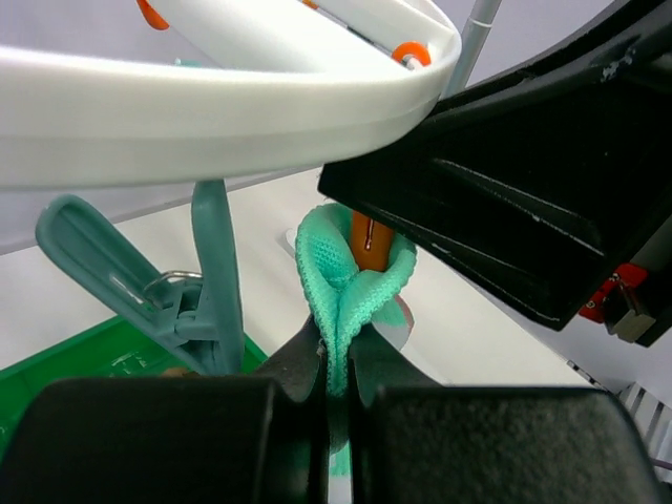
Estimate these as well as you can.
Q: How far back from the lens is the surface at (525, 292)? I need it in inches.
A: 4.3 inches
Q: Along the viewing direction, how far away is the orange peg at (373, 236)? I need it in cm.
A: 12.9 centimeters
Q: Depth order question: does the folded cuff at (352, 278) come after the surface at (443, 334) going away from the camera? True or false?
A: false
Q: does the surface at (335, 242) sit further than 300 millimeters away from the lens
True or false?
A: false
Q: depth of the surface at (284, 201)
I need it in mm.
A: 793 millimeters
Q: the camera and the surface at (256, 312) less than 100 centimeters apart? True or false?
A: true
